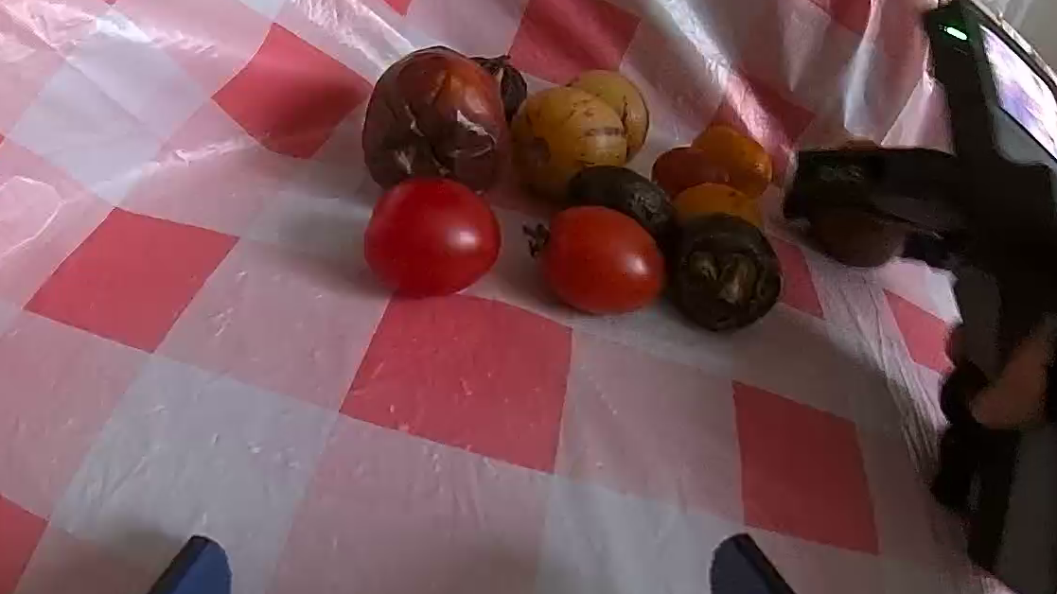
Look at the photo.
Before I do anything, I need to know how wide the red fruit @ column 430, row 237 is. approximately 0.04 m
Which is nearer to the camera, would you say: the orange @ column 740, row 157 or the red fruit @ column 430, row 237? the red fruit
So how far is the orange @ column 740, row 157 from the dark brown wrinkled fruit @ column 435, row 118? approximately 0.15 m
